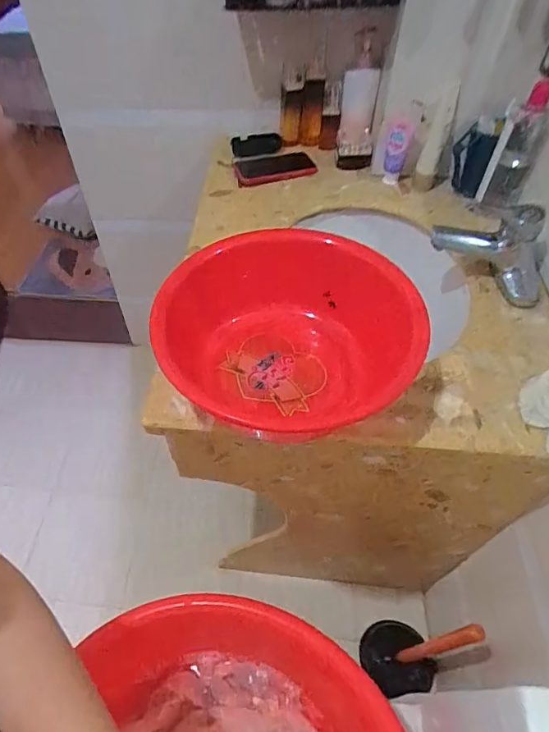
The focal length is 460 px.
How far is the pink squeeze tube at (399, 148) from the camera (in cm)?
90.7
